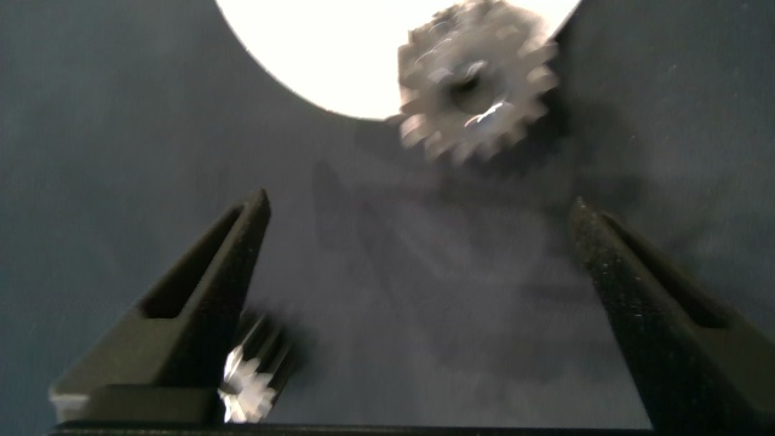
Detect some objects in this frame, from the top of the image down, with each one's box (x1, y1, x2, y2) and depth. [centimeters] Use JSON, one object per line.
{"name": "metal gear", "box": [398, 0, 557, 162], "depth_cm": 11.1}
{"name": "metal gear", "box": [218, 346, 276, 423], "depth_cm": 18.9}

